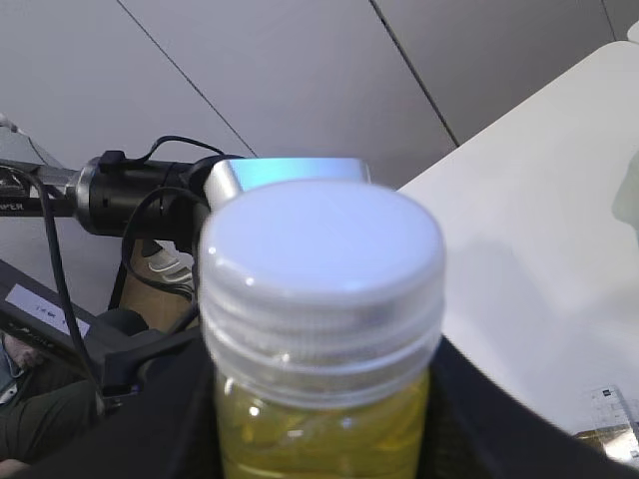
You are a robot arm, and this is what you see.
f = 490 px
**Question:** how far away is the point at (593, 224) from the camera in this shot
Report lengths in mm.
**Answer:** approximately 546 millimetres

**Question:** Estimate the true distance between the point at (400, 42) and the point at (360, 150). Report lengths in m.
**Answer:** approximately 0.272 metres

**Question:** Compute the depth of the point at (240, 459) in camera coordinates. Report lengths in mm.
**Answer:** approximately 79 millimetres

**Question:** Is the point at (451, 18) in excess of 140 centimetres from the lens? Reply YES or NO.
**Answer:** NO

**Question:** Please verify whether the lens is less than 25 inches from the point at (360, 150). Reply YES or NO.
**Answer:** NO

